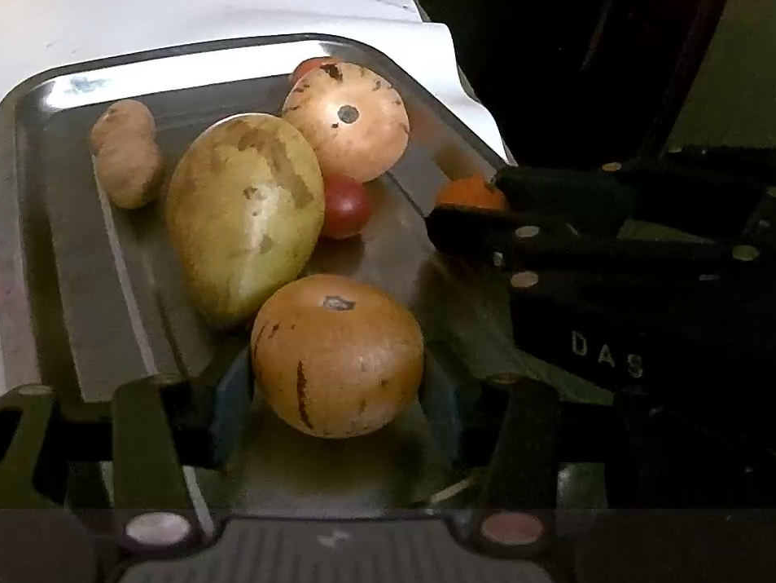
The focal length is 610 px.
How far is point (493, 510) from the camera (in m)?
0.063
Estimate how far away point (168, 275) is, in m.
0.208
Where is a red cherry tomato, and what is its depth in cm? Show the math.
Position in the image: (345, 195)
Endpoints: (346, 238), (348, 177)
Apparent span = √((348 - 346)² + (238 - 177)²) = 61 px
True span ≈ 2.3 cm
Depth = focal length × true span / apparent span = 610 × 2.3 / 61 = 23.0 cm
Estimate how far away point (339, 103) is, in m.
0.235
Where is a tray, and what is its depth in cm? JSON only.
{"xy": [96, 312], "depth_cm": 19.0}
